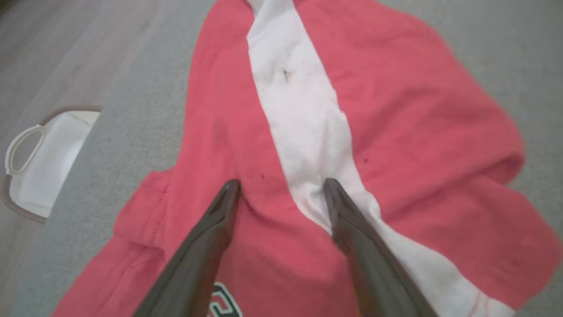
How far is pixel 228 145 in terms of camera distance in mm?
112

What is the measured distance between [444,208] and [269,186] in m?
0.075

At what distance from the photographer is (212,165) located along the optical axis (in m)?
0.112

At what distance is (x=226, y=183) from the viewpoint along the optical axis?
9.8cm

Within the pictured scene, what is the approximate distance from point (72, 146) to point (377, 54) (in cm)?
64.5

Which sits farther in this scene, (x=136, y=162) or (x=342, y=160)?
(x=136, y=162)

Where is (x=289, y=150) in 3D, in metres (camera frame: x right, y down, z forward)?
(0.004, -0.009, 0.103)

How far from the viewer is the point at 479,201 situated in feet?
0.289

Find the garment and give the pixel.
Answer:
(409, 114)

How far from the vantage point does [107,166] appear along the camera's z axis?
154 mm

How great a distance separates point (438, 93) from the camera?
0.338 feet

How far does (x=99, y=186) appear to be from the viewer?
14.8 cm

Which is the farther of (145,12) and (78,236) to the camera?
(145,12)

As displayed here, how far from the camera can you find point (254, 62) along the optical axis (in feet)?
0.419

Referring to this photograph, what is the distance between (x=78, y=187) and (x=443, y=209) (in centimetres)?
22.7

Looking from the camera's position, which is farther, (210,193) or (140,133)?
(140,133)

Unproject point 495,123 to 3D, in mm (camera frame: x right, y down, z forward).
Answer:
(101, -21, 97)

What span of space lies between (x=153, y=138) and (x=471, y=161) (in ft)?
0.618
